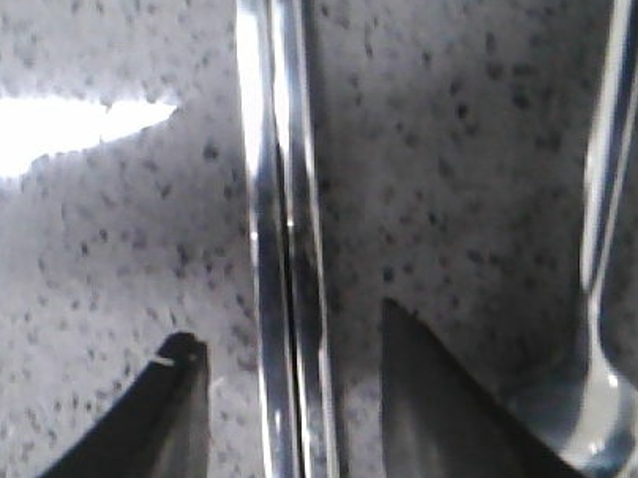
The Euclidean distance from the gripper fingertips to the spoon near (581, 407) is 6.1 centimetres.
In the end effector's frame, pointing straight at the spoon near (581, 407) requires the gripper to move down.
